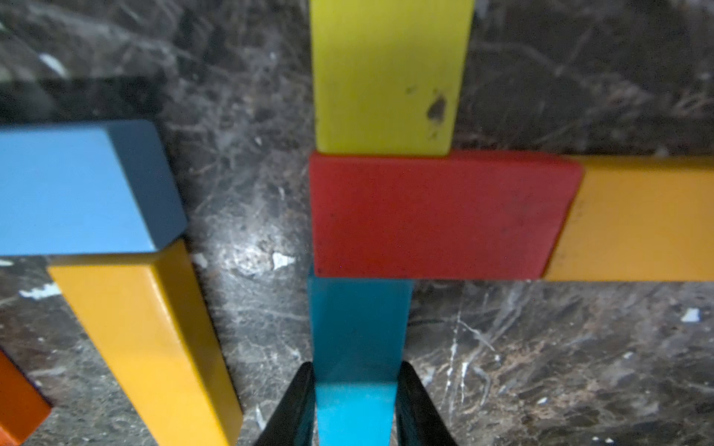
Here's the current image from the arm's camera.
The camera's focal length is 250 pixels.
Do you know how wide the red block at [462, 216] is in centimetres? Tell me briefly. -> Looks like 3.0 centimetres.
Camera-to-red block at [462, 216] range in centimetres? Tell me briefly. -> About 6.0 centimetres from the camera.
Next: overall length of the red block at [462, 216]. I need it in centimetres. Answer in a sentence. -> I'd put the red block at [462, 216] at 6.1 centimetres.
